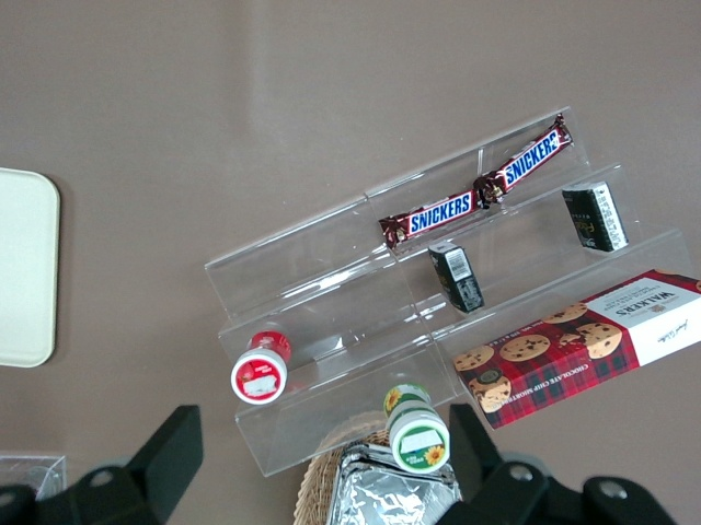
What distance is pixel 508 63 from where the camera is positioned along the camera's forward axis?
1.857ft

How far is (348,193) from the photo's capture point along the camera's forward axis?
57.4 cm

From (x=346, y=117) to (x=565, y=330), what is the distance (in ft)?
1.185

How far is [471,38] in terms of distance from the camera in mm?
557

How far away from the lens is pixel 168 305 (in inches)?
22.78

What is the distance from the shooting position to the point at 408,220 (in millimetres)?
504

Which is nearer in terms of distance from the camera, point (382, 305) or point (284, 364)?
point (284, 364)

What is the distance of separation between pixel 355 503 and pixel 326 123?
1.570ft

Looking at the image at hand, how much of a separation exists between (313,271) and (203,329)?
169 millimetres

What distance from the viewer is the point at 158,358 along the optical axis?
0.587m

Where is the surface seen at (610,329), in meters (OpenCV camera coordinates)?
(0.216, 0.060, 0.374)

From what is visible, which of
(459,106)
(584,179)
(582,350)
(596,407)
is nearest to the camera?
(582,350)

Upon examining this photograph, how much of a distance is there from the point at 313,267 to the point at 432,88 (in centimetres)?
28.1

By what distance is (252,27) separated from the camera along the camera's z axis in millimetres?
540

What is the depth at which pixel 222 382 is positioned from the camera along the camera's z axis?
598mm

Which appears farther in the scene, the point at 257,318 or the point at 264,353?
the point at 257,318

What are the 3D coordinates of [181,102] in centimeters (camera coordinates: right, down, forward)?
(-22.1, -19.8, 54.8)

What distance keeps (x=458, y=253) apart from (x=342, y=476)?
0.301 metres

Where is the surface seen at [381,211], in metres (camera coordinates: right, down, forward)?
(0.032, -0.063, 0.578)

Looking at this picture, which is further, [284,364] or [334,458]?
[334,458]

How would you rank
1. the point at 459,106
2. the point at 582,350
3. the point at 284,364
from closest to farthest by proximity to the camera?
the point at 582,350 → the point at 284,364 → the point at 459,106

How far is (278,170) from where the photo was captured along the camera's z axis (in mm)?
565

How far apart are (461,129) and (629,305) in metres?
0.298
